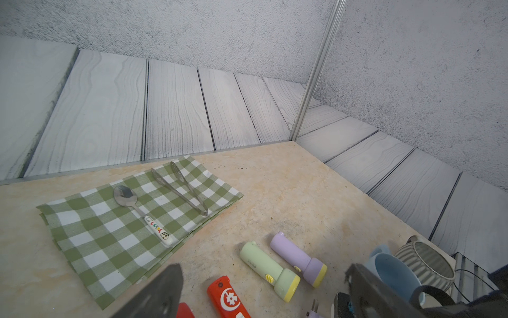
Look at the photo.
**Question:** To line the hand up with the blue cup at column 392, row 272, how far left or right, and how far up or down? I need it in mm. Number only. Count right and down as positive.
**Answer:** (267, 247)

**Question:** Distance the end effector must still advance to come level with the blue cup at column 392, row 272? I need it in mm. Number only.
**Answer:** 168

